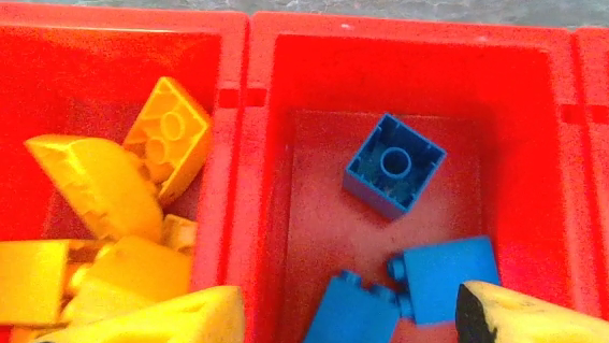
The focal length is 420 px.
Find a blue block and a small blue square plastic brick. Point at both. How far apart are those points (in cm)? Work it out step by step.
Blue block: pixel (347, 341), depth ~ 16.9 cm
Small blue square plastic brick: pixel (431, 271), depth ~ 17.6 cm
Offset in the image plane ~ 4.4 cm
Depth offset = 17.6 - 16.9 = 0.7 cm
Straight-line distance = sqrt(offset in the image plane**2 + depth offset**2) = sqrt(4.4**2 + 0.7**2) = 4.5 cm
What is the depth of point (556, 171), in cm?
14.7
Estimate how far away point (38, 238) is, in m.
0.203
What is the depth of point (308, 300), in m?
0.203
